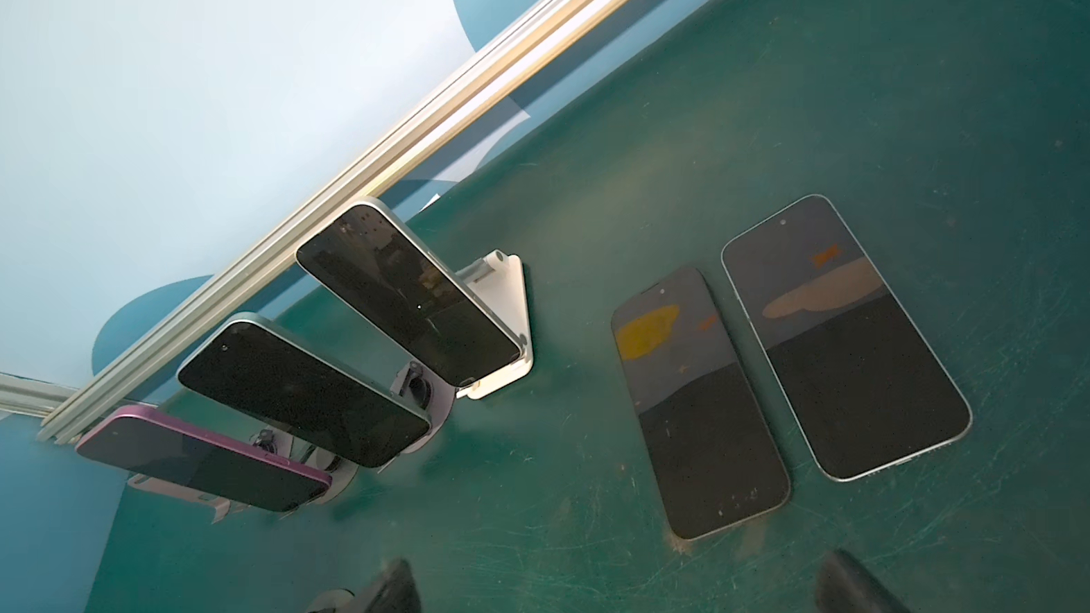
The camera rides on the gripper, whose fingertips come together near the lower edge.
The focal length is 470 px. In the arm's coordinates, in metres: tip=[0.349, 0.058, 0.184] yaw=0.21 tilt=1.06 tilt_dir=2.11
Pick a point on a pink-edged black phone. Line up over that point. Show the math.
Pink-edged black phone: pixel (143, 442)
Where the gripper would land: (780, 583)
Error right in the image: about -0.371 m
Error up in the image: about 0.080 m
Image right, in the arm's axes = (cos(yaw), sin(yaw)) = (cos(0.21), sin(0.21)) = (0.978, 0.208)
Image up, in the arm's axes = (-sin(yaw), cos(yaw)) = (-0.208, 0.978)
Move = error right * image right + error up * image up = -0.371 * (0.978, 0.208) + 0.080 * (-0.208, 0.978) = (-0.379, 0.001) m
New position = tip + move = (0.349, 0.058) + (-0.379, 0.001) = (-0.030, 0.059) m
Distance to move = sqrt((-0.379)^2 + 0.001^2) = 0.379 m
Lined up already (within 0.02 m)? 0.379 >= 0.02, so no
